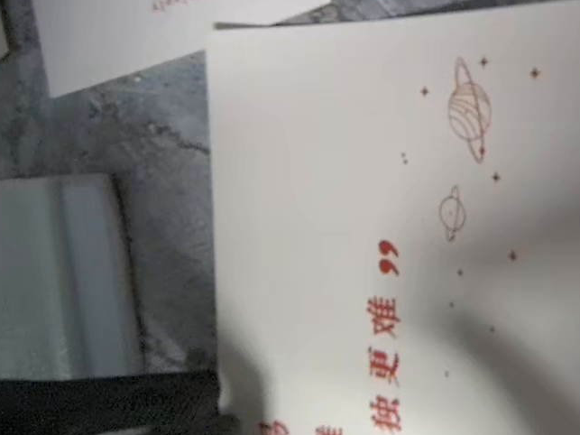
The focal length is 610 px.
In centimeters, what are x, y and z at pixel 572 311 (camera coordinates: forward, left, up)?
(10.4, -5.2, -1.6)

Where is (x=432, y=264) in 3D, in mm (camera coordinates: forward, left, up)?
(121, -29, -9)

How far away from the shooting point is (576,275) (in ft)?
0.335

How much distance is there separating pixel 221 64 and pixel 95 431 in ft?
0.268

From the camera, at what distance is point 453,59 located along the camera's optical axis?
11.0 centimetres

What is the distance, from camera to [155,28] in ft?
0.523

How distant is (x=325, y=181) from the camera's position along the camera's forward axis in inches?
5.32

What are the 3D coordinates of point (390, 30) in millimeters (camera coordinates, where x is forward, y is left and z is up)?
(118, -20, 35)

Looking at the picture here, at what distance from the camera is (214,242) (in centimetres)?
16.1

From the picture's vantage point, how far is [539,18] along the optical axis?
0.098 metres

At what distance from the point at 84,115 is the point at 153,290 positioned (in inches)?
1.94

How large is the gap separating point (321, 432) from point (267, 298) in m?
0.032

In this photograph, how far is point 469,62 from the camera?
108 mm

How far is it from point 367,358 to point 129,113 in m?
0.088

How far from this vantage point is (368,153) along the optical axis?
0.127 meters

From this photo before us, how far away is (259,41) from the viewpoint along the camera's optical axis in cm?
14.0

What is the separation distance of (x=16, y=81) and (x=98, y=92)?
0.124ft
